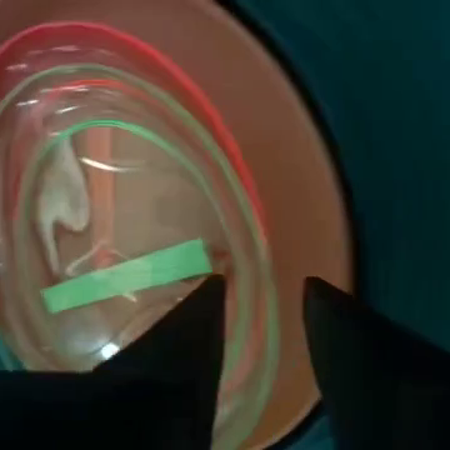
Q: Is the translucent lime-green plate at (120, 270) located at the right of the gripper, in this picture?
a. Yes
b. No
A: b
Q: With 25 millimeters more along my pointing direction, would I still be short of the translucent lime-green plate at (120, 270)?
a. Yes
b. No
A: a
